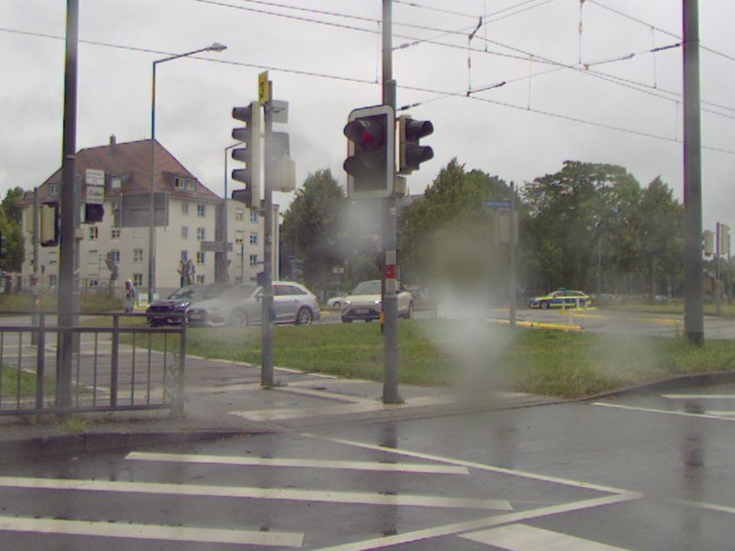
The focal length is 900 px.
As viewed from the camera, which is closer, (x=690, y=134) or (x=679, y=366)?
(x=679, y=366)

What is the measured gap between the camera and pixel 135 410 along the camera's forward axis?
8213 mm

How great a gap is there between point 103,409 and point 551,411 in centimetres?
459

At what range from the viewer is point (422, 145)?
1004 cm

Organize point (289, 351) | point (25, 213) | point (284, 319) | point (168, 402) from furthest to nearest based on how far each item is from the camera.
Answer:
point (284, 319)
point (25, 213)
point (289, 351)
point (168, 402)

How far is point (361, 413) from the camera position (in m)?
9.08

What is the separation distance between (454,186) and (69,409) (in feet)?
237

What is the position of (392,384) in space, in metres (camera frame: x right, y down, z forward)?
(0.28, 1.33, 11.64)

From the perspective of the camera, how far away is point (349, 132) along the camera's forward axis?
10.0 m

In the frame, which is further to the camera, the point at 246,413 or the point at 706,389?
the point at 706,389

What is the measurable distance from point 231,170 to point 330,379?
2971 mm

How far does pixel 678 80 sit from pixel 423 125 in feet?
31.1

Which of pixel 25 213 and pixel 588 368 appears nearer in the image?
pixel 588 368

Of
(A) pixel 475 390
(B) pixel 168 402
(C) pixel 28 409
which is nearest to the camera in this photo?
(C) pixel 28 409

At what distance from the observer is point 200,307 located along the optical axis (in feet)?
83.3

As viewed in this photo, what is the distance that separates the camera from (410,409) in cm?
946

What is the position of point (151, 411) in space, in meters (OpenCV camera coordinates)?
(-2.03, 1.23, 8.33)

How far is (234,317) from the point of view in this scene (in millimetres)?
25782

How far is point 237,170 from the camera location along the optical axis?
38.9 feet

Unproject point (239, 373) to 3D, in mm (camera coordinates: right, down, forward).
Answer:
(-1795, 1319, 12503)

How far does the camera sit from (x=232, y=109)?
475 inches

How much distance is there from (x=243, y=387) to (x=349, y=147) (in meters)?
3.03

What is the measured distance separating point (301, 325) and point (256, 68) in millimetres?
11896
